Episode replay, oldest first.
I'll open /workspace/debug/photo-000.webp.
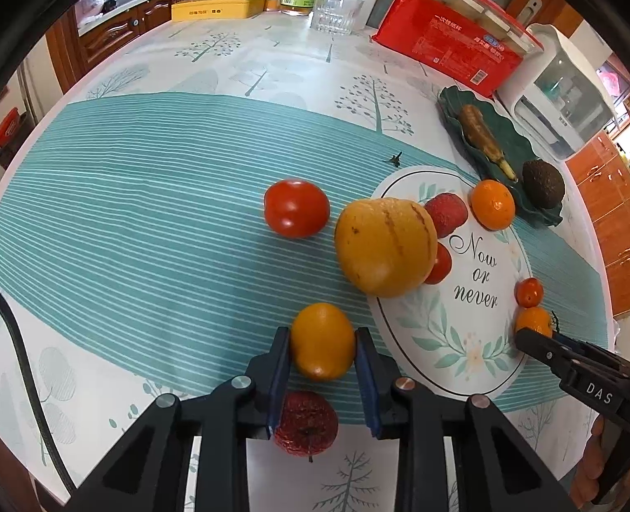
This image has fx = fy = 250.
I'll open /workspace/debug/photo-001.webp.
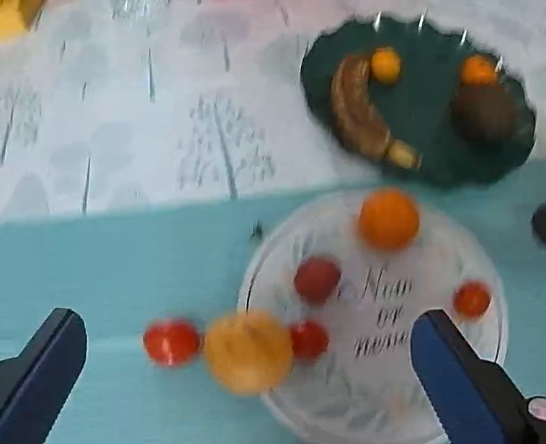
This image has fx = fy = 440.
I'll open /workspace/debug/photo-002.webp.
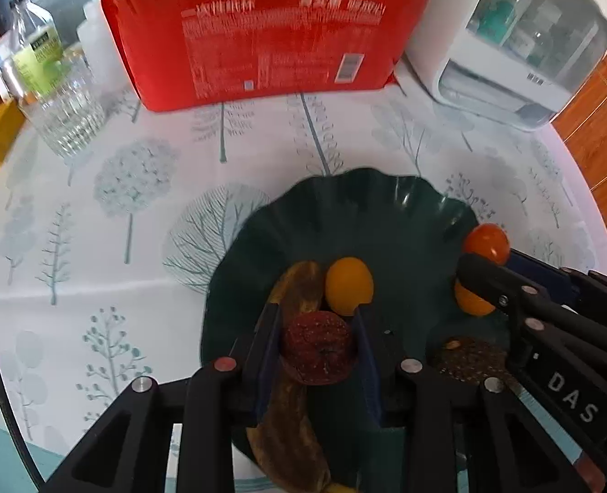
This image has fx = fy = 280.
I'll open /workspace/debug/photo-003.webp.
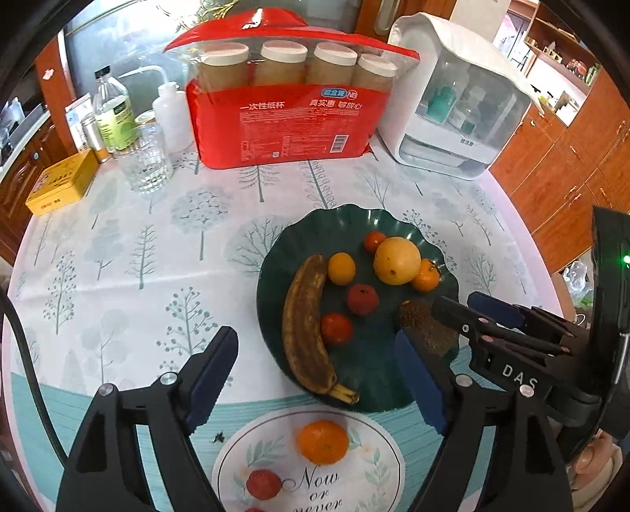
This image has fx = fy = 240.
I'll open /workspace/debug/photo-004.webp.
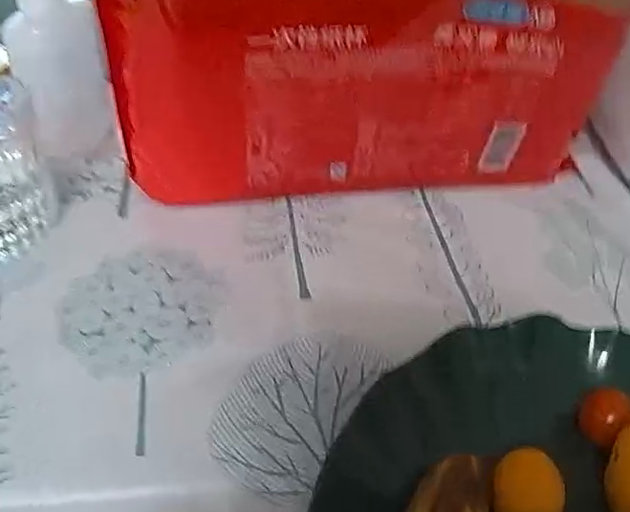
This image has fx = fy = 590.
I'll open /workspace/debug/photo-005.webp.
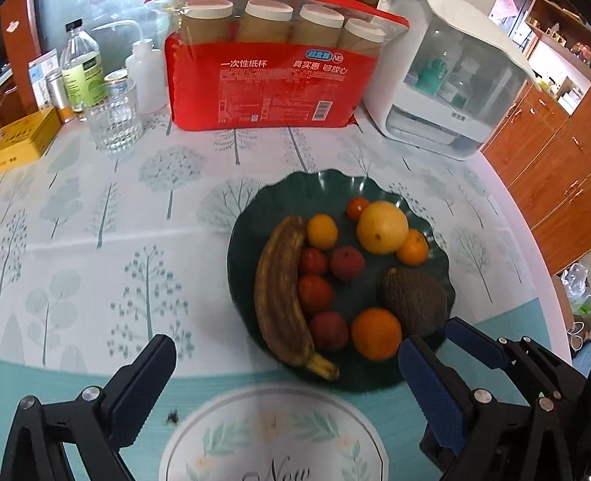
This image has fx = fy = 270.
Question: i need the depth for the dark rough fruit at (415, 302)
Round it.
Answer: approximately 20 cm

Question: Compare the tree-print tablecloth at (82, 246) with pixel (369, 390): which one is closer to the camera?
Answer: pixel (369, 390)

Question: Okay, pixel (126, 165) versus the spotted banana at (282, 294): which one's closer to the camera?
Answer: the spotted banana at (282, 294)

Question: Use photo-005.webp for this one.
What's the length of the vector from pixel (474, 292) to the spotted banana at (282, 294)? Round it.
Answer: approximately 27 cm

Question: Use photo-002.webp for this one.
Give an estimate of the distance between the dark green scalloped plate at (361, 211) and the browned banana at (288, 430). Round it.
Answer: approximately 15 cm

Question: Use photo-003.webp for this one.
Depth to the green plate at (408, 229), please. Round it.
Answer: approximately 30 cm

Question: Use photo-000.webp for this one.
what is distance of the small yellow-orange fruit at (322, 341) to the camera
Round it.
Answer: approximately 10 cm

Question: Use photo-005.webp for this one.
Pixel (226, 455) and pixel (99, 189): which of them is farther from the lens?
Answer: pixel (99, 189)

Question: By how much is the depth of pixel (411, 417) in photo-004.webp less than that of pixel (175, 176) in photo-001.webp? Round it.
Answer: 14 cm

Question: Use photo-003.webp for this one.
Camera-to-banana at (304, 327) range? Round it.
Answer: approximately 21 cm

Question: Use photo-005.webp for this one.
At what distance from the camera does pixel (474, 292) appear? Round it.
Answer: approximately 30 cm

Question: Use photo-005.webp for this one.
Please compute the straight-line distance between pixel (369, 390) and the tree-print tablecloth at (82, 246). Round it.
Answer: approximately 32 cm

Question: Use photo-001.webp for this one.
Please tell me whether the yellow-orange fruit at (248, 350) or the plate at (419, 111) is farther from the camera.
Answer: the plate

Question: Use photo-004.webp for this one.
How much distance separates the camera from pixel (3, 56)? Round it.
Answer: approximately 36 cm

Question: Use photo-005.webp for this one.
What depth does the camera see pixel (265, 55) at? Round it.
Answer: approximately 26 cm

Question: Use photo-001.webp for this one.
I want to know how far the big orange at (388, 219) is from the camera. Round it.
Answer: approximately 31 cm

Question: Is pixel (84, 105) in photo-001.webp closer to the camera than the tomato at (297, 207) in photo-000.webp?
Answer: no

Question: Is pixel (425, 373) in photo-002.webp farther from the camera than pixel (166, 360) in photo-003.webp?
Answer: no

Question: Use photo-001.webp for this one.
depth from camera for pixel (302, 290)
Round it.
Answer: approximately 29 cm

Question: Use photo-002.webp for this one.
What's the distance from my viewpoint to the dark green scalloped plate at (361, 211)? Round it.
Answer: approximately 20 cm

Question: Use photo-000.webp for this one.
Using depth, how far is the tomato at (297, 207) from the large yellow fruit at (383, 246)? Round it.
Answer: approximately 5 cm

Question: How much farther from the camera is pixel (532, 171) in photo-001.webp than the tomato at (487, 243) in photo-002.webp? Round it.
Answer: 25 cm

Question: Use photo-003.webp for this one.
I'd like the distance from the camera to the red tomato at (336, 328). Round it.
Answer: approximately 22 cm

